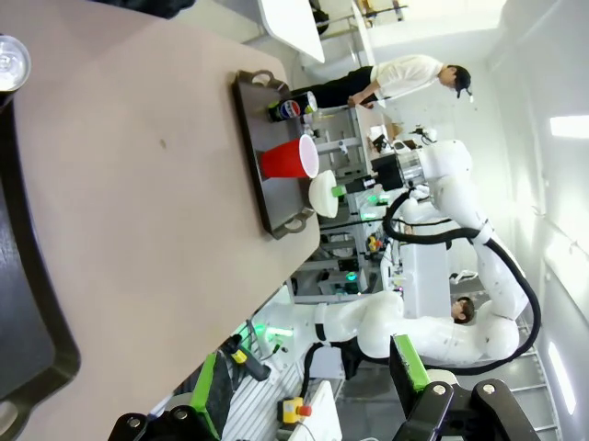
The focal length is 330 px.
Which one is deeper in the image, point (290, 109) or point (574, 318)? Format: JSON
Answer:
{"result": "point (574, 318)"}
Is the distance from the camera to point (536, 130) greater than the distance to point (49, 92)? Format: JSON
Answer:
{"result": true}
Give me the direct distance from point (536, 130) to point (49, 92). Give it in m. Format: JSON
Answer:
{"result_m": 4.143}
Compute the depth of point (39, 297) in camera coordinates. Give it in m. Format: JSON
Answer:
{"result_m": 0.272}
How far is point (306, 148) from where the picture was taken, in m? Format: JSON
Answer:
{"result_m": 0.726}
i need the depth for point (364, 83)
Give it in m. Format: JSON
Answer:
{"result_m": 2.333}
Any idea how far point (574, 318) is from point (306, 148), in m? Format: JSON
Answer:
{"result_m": 3.411}
